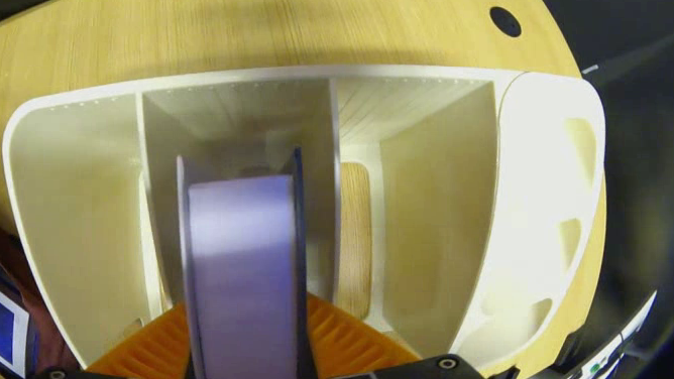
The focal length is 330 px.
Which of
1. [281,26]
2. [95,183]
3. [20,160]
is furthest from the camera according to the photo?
[281,26]

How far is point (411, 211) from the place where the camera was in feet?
0.85

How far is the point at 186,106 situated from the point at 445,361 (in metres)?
0.16

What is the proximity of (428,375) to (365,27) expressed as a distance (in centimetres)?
36.2

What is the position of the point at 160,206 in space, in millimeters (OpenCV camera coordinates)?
(-81, 10, 135)

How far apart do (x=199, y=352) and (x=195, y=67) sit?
1.002 ft

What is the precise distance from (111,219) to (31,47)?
317mm

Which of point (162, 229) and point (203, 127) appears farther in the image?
point (203, 127)

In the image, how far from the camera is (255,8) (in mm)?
300

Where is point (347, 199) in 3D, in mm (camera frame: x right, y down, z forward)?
(10, 10, 306)

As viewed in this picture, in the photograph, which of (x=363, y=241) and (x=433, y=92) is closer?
(x=433, y=92)

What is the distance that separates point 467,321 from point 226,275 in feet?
0.49

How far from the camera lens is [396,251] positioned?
11.56 inches

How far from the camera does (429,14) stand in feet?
1.12

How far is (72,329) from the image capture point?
0.14m

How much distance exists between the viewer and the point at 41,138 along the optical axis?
11.7 centimetres

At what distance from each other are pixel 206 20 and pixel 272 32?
0.08 m

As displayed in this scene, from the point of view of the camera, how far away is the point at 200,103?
0.13 meters

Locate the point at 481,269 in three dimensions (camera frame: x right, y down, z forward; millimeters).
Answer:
(83, 50, 160)

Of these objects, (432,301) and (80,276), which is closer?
(80,276)

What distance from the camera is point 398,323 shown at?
279 millimetres

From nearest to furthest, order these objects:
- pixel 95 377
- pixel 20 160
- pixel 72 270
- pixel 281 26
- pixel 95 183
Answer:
1. pixel 95 377
2. pixel 20 160
3. pixel 72 270
4. pixel 95 183
5. pixel 281 26

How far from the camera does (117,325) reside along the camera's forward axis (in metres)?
0.20
